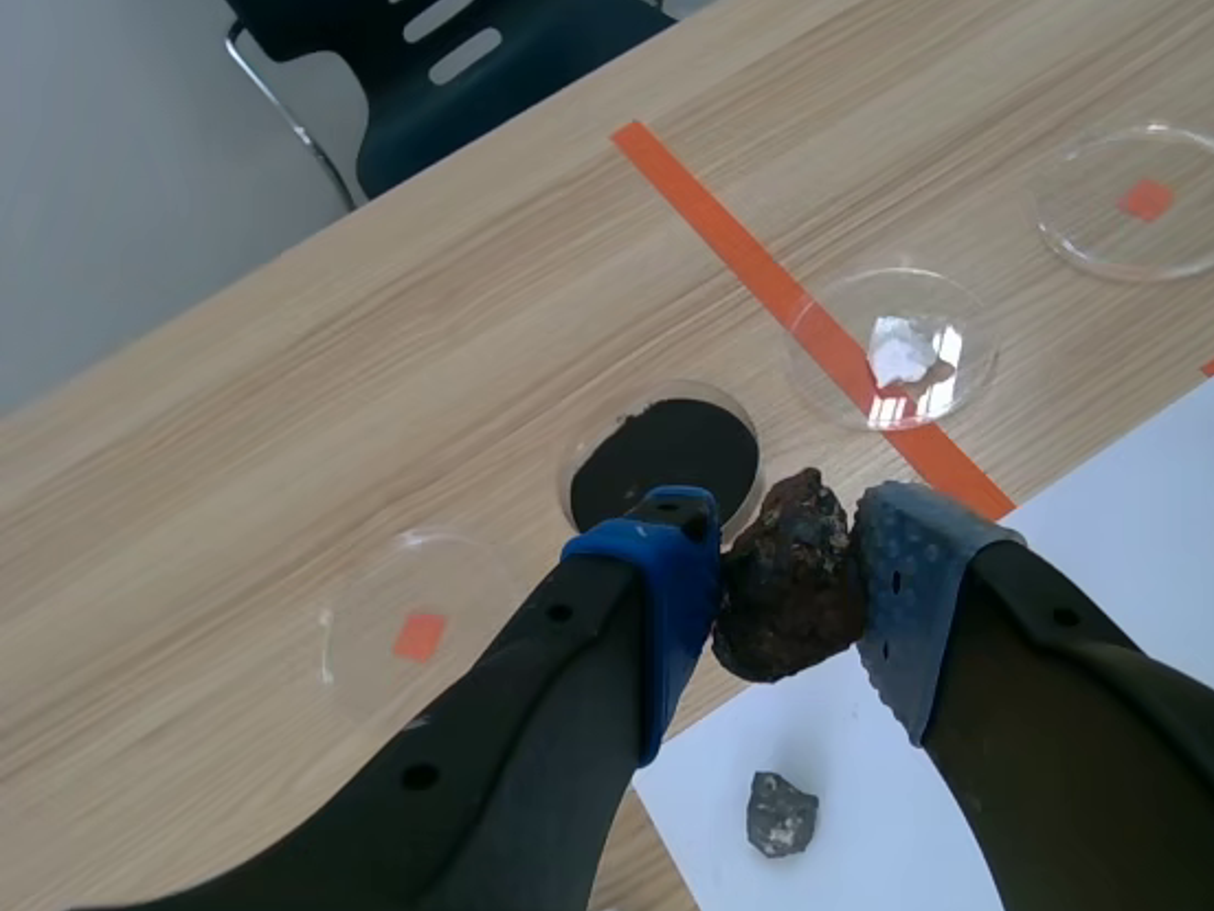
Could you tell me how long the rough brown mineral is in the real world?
3.3cm
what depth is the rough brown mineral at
13.9cm
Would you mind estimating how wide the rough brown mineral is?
2.3cm
